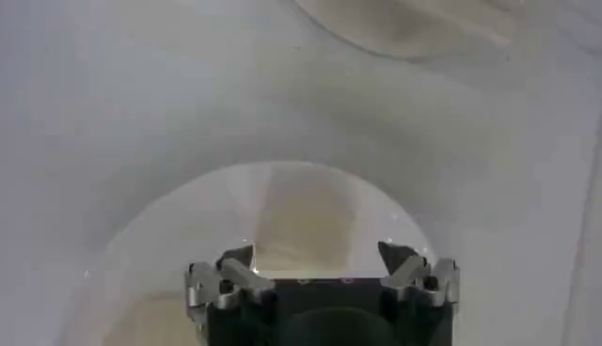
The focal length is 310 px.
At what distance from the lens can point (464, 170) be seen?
1.005 feet

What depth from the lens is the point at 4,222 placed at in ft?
0.689

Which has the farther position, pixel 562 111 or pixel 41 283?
pixel 562 111

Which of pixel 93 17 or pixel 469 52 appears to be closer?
pixel 93 17

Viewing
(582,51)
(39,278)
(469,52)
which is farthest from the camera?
(582,51)

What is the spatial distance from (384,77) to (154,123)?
204 mm

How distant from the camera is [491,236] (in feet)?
1.026

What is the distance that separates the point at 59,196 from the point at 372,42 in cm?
28.1

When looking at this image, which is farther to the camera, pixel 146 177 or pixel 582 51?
pixel 582 51

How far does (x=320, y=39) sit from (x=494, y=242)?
0.266 metres

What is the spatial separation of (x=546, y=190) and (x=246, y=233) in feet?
1.065

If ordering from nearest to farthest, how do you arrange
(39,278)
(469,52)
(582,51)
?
1. (39,278)
2. (469,52)
3. (582,51)

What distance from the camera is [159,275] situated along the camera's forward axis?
0.224 m

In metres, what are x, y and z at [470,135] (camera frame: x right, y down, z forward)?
(0.170, -0.042, 0.309)

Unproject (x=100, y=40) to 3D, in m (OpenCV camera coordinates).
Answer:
(-0.152, -0.102, 0.227)

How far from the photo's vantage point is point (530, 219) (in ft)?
1.068

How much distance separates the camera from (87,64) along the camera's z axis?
225 millimetres

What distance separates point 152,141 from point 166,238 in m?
0.075

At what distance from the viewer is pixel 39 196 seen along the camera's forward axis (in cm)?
21.5

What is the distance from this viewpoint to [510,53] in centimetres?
32.4

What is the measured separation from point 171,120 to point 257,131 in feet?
0.220

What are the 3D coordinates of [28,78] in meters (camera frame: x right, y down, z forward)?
(-0.195, -0.070, 0.215)

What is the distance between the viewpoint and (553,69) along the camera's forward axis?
339 mm
